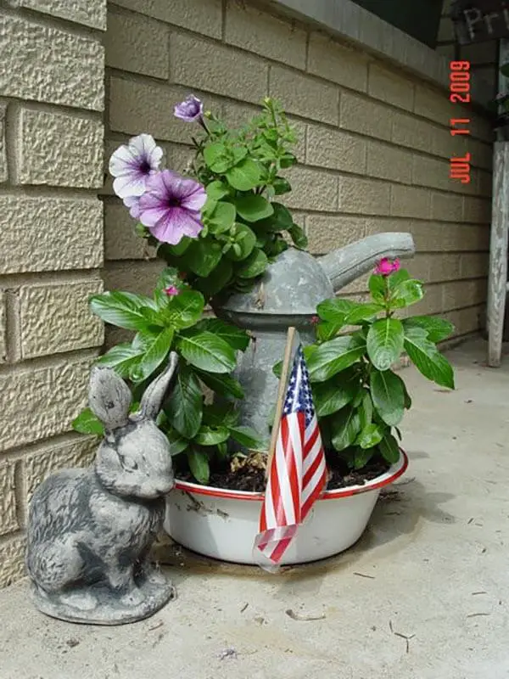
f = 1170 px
Depth of the enamel tub planter from the viewer?
A: 0.7 meters
B: 0.3 meters
C: 1.5 meters
C
Please tell me the depth of pixel [21, 246] as seen from the camera.
A: 0.8 meters
B: 1.4 meters
C: 0.4 meters
B
Quick check: how far is the american flag at pixel [292, 468] from the red rim of basin at pixel [327, 496]? No need to be exact.
0.1 meters
Camera-to-american flag range?
A: 0.9 meters
B: 0.6 meters
C: 1.4 meters
D: 0.4 meters
C
Given 0.7 meters, is the concrete rabbit statue nearer the camera than that?
A: No
B: Yes
A
